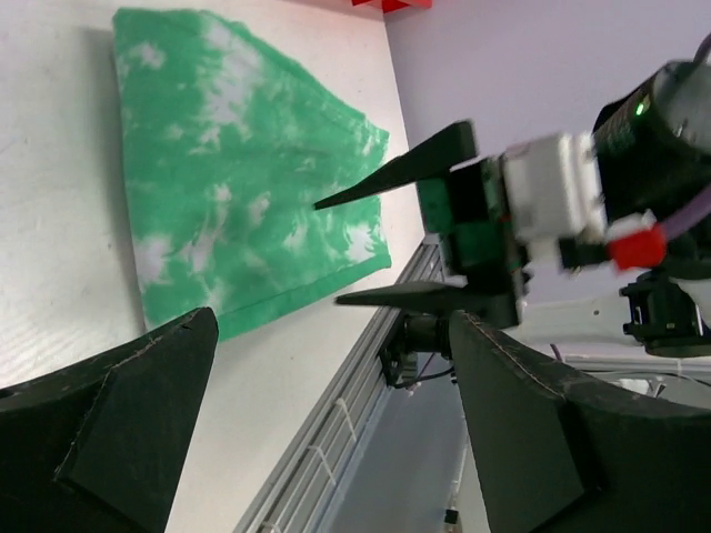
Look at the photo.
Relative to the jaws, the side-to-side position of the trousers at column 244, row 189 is 73 millimeters left.
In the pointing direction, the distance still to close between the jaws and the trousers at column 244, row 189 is 173 millimeters.
